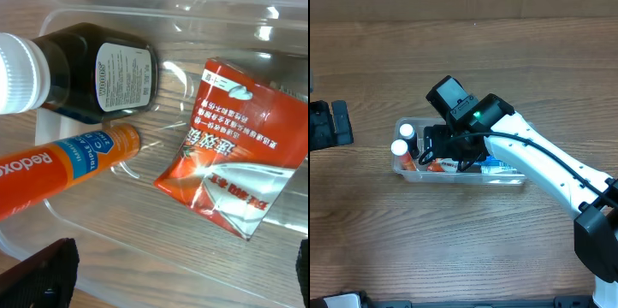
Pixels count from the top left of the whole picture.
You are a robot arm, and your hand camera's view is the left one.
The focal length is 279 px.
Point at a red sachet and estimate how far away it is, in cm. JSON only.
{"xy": [245, 158], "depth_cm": 15.1}
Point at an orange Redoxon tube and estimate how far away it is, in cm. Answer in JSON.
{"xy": [24, 174], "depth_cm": 12.1}
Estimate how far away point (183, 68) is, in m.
0.19
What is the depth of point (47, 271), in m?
0.08
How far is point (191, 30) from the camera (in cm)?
18.3
